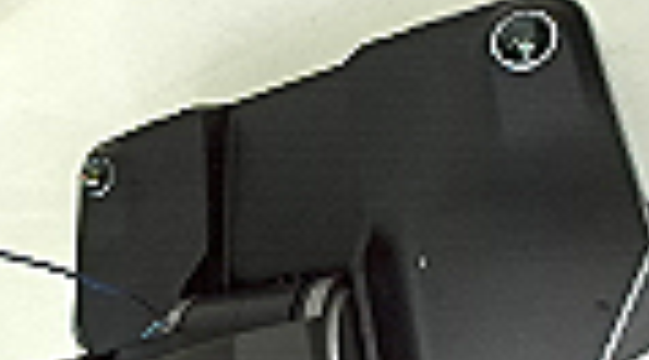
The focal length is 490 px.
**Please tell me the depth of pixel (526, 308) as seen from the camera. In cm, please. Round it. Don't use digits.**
Forty centimetres.

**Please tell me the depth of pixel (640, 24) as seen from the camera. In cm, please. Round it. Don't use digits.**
Sixty-five centimetres.

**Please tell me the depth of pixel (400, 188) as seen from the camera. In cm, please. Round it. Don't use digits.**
Forty-six centimetres.

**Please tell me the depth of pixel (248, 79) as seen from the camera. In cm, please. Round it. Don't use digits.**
Ninety-one centimetres.

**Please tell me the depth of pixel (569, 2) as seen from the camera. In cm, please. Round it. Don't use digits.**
Forty-three centimetres.

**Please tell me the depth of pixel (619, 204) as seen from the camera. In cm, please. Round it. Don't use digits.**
Thirty-nine centimetres.

